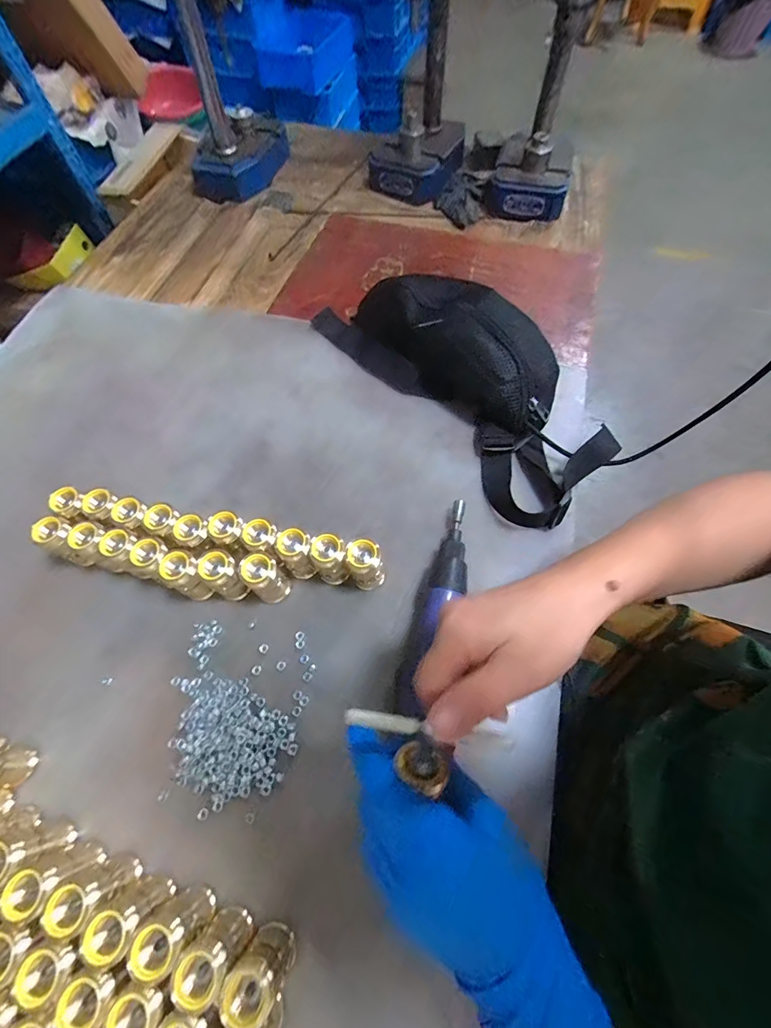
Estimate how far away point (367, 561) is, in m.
0.378
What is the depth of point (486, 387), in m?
0.451
